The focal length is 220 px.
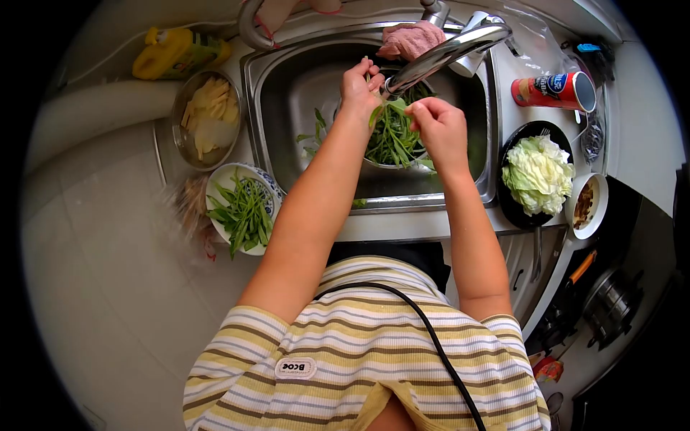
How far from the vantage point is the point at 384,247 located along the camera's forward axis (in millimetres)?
549

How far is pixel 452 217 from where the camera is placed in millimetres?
297

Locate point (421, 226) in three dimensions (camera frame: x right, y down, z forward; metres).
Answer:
(0.154, 0.016, 0.499)

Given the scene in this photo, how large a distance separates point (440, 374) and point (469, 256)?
0.176 meters

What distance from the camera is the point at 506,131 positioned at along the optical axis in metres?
0.380

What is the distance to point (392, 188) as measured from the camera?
55.3 centimetres

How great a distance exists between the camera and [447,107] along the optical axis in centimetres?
23.9

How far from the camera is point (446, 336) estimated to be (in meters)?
0.199

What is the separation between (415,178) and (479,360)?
46.6 centimetres

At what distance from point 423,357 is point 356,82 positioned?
0.368 m

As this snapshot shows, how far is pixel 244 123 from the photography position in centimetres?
42.9

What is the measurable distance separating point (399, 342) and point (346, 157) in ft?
0.790

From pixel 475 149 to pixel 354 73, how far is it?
387 mm

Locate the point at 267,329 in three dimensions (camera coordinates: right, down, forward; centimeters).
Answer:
(-8.5, 10.6, 18.2)

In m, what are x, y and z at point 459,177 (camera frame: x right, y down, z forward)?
(0.129, -0.052, 0.249)

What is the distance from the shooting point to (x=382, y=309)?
238 millimetres

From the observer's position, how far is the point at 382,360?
172 mm

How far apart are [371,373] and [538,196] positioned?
1.471 ft
